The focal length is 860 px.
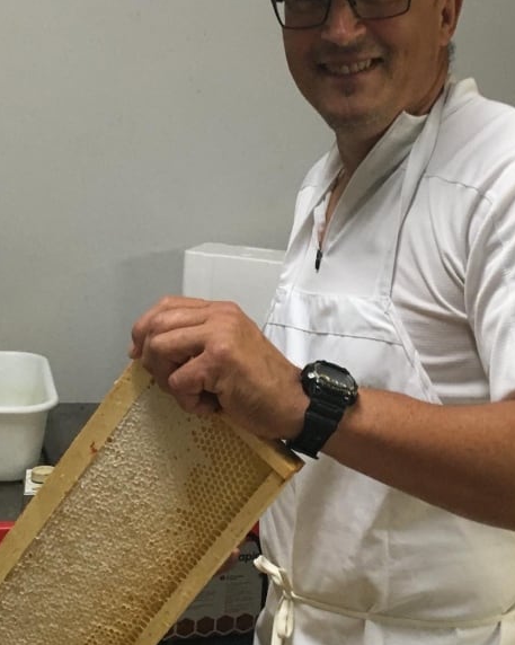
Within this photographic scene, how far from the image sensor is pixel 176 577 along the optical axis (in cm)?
89

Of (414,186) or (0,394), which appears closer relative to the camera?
(414,186)

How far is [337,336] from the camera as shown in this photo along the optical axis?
105 centimetres

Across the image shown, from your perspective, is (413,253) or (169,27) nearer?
(413,253)

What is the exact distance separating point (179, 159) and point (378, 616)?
1.26 meters

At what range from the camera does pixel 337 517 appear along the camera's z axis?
1.04 metres

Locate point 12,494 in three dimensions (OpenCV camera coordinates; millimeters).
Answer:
(-428, 302, 1532)

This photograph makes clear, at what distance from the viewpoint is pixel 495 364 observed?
859 mm

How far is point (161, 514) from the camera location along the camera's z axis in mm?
883

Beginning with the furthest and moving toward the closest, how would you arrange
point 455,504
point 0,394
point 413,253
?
point 0,394
point 413,253
point 455,504

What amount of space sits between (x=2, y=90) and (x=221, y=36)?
0.50m

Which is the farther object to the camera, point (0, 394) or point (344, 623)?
point (0, 394)

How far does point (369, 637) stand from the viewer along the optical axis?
3.39 ft

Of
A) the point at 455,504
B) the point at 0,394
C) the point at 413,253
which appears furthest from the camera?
the point at 0,394

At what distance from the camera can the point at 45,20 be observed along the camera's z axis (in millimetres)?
1882

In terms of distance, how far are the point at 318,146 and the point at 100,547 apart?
4.50 feet

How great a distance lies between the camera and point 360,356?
102 centimetres

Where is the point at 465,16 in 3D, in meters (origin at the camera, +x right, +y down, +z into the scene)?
(0.52, -0.75, 2.10)

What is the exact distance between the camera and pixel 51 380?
1.70 metres

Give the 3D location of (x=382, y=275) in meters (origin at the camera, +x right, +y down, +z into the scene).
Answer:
(0.15, -0.06, 1.03)

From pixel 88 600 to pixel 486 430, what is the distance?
1.51 feet

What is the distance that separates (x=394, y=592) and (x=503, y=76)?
60.9 inches

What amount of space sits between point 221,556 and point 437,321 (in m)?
0.35
